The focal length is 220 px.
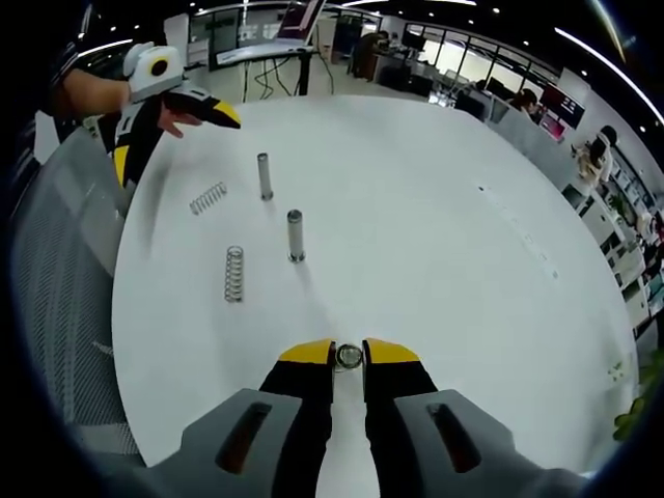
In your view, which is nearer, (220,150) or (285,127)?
(220,150)

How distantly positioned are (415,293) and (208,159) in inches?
14.05

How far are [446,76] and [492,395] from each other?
5757 millimetres

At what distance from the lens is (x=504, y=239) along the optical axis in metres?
0.27

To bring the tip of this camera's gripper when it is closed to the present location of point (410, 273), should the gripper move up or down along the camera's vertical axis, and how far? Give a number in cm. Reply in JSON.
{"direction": "up", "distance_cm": 3.4}

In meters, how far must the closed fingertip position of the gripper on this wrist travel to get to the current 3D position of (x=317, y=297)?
0.07

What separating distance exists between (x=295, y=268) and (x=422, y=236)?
15.0cm

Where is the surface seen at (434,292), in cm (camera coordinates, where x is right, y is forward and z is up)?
(9.3, 20.3, -4.7)

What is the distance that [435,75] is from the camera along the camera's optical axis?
3559 mm

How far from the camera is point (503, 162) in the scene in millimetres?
486

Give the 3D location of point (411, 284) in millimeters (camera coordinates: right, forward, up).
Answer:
(68, 205, -39)

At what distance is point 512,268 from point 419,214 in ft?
0.52

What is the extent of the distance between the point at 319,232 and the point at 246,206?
9.4 centimetres

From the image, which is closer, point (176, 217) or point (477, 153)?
point (176, 217)

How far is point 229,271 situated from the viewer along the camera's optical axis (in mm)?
187

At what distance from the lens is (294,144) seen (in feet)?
1.10

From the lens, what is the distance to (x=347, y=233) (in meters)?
0.23

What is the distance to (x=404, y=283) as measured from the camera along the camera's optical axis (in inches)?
8.08

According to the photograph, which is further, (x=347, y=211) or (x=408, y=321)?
(x=347, y=211)

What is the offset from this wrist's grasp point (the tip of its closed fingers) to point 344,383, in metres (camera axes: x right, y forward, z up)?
(-0.001, 0.019, -0.043)

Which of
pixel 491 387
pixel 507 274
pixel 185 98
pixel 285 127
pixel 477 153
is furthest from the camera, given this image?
pixel 477 153

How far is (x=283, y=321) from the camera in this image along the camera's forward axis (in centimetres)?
16.9

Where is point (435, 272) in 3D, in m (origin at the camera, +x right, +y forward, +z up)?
(0.100, 0.218, -0.029)

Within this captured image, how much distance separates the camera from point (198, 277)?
0.18m

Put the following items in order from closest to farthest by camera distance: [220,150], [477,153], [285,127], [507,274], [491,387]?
1. [491,387]
2. [507,274]
3. [220,150]
4. [285,127]
5. [477,153]

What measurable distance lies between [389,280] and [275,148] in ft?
0.89

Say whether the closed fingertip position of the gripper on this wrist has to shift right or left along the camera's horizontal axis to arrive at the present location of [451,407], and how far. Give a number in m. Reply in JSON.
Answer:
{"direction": "right", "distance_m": 0.029}
